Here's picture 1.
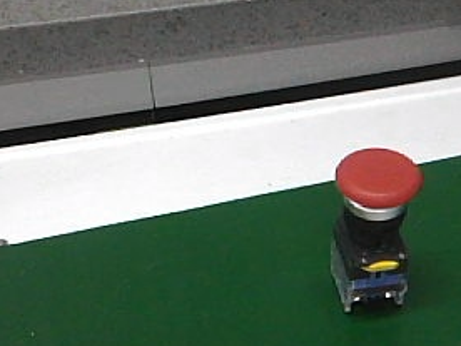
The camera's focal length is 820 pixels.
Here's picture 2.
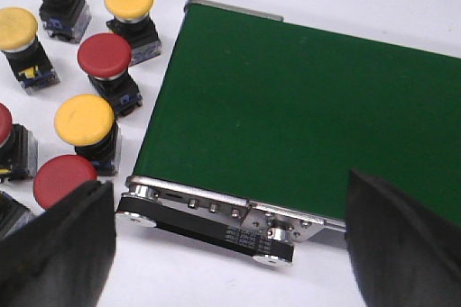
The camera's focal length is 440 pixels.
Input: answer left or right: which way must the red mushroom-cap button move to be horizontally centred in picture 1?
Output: left
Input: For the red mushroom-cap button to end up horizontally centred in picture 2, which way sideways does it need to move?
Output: right
